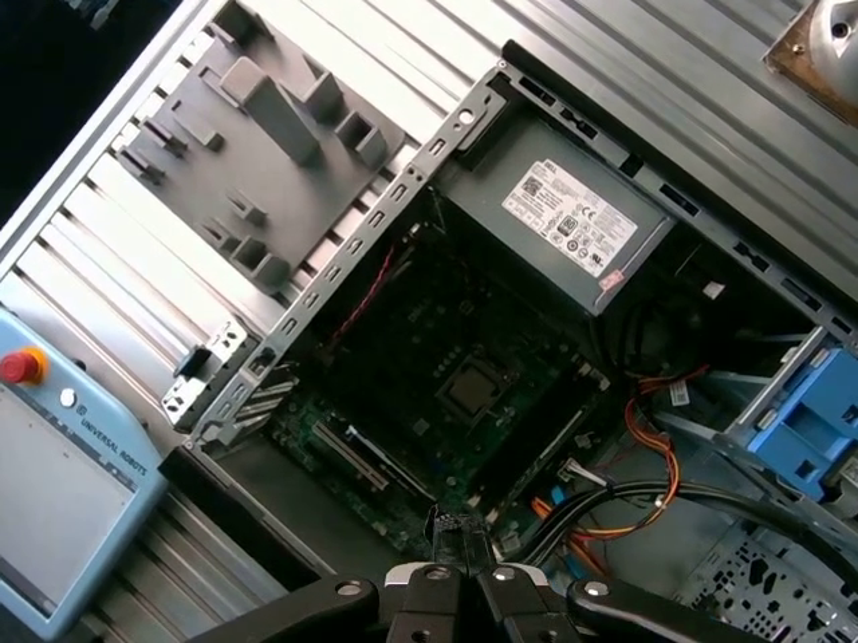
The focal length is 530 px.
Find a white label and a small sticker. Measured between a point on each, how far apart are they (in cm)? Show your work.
White label: pixel (550, 200), depth ≈ 34.2 cm
Small sticker: pixel (680, 398), depth ≈ 43.0 cm
Difference in the image plane ≈ 18.9 cm
Depth difference = 43.0 − 34.2 = 8.8 cm
Total distance = √(difference in the image plane² + depth difference²) = √(18.9² + 8.8²) = 20.8 cm
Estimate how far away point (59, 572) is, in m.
0.508
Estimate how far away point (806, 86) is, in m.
0.479
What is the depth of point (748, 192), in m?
0.484
